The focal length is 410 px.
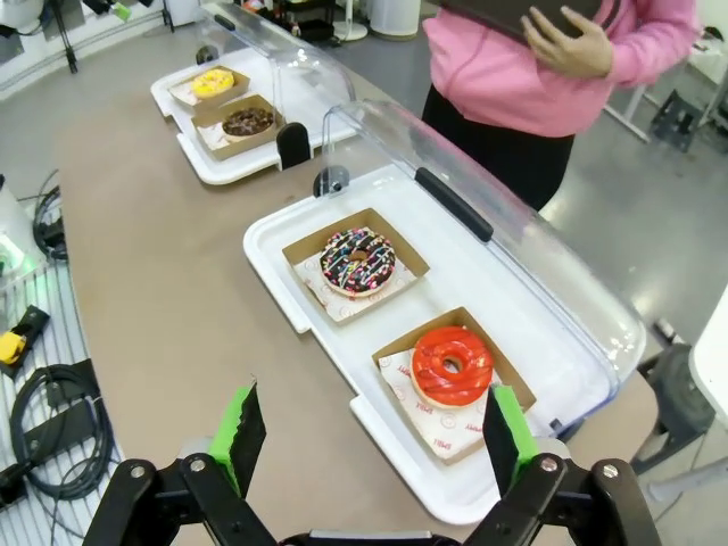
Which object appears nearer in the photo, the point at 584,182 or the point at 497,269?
the point at 497,269

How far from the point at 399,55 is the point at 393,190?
2.76m

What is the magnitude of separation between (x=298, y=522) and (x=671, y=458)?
5.381ft

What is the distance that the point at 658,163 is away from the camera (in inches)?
94.31

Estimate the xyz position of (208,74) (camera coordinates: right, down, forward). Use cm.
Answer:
(-33.8, -44.9, 77.1)

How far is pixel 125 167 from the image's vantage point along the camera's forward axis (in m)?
0.65

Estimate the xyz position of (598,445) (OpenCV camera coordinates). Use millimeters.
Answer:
(284, 198, 415)

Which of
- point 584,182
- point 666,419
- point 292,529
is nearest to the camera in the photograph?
point 292,529

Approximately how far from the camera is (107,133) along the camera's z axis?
716mm

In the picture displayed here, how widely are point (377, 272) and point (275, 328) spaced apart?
0.459 feet

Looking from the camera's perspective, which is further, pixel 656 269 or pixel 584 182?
pixel 584 182

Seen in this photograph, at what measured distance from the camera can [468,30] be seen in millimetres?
618

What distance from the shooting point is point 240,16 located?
634 millimetres

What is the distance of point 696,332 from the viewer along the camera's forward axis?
1625mm

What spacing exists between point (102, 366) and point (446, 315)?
1.421 feet

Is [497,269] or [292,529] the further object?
[497,269]

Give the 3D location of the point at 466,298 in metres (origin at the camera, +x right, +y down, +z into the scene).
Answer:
(0.132, 0.022, 0.521)

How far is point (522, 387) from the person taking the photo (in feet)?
1.41

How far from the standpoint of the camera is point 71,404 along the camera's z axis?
0.53m

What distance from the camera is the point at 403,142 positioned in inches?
15.84

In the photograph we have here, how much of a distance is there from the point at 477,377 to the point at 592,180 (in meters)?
2.27

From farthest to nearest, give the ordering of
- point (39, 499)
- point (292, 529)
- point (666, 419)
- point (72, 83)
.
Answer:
point (72, 83), point (666, 419), point (39, 499), point (292, 529)

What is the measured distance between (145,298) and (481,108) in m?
0.66
